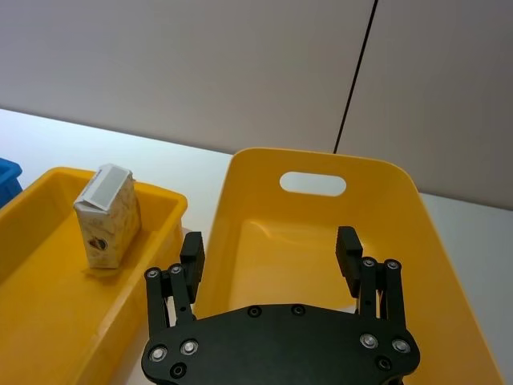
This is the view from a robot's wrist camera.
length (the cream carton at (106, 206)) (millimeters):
111
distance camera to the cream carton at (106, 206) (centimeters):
29.4
